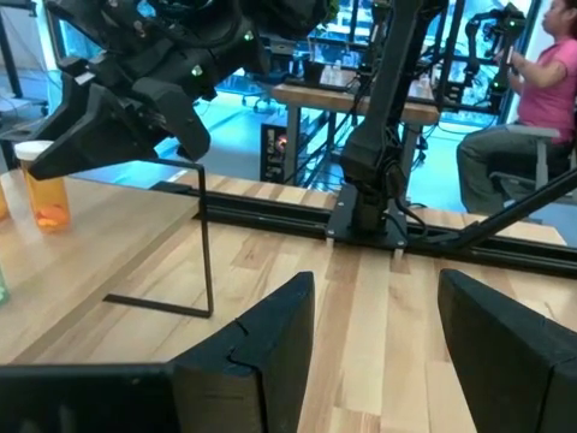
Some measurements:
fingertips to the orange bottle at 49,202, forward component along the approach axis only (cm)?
16.8
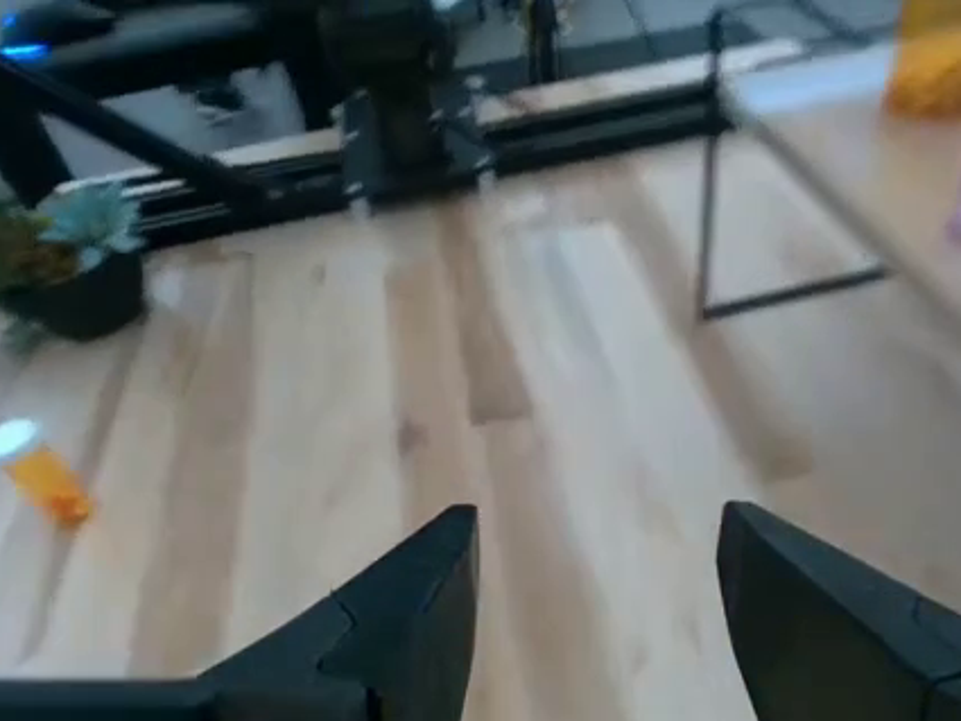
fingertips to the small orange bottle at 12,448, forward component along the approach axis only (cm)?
23.0
